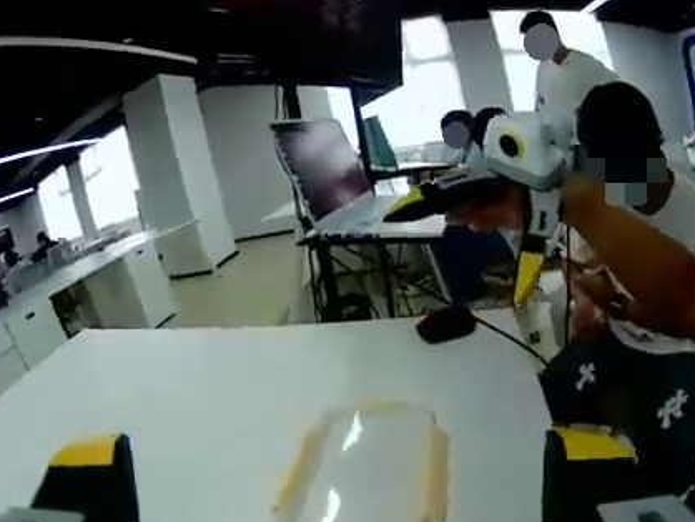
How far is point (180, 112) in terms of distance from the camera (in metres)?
3.759

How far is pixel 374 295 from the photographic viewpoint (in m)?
2.601

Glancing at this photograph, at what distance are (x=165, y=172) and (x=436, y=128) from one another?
11.292 ft

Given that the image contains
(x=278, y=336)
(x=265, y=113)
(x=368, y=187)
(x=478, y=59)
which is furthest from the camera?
(x=265, y=113)

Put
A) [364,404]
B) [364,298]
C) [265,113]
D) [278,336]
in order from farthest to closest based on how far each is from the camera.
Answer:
[265,113] > [364,298] > [278,336] > [364,404]

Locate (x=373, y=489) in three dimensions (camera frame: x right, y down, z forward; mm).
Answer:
(27, 226, 294)

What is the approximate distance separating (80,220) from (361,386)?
6.514m

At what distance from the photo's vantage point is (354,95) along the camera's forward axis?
142.9 cm

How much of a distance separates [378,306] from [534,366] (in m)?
1.959

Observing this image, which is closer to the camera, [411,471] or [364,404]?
[411,471]

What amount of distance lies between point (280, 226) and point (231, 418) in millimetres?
4760

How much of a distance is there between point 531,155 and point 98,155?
615.2cm

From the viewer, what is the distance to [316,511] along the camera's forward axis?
0.909ft

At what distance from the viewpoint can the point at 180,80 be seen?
376.4 centimetres

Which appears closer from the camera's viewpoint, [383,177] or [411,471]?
[411,471]

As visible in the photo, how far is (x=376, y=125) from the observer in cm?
141.5

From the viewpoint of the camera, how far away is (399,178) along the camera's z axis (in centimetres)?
158.1

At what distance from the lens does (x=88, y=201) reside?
4.732 m

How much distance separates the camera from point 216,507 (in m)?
0.289

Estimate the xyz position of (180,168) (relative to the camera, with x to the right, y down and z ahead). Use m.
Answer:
(-1.968, -1.114, 3.727)

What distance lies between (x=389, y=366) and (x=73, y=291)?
3.559m

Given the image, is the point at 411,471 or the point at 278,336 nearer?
the point at 411,471

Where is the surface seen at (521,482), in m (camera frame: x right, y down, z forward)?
(0.169, 0.209, 0.256)
